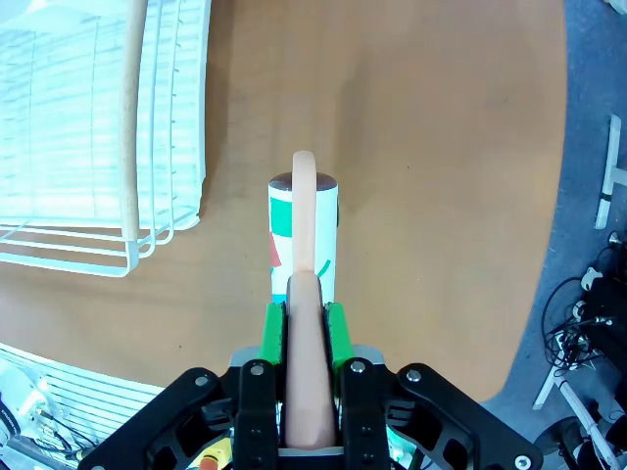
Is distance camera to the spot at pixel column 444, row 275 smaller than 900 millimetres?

yes

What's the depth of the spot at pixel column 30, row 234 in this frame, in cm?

The spot at pixel column 30, row 234 sits about 40.3 centimetres away.

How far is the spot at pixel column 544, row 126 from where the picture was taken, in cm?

Around 34.0 centimetres.

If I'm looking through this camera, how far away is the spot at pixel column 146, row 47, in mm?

Looks like 322 millimetres.

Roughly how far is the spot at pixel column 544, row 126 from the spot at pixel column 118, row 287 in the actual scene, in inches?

22.6 inches or so.

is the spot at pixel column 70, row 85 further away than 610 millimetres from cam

no

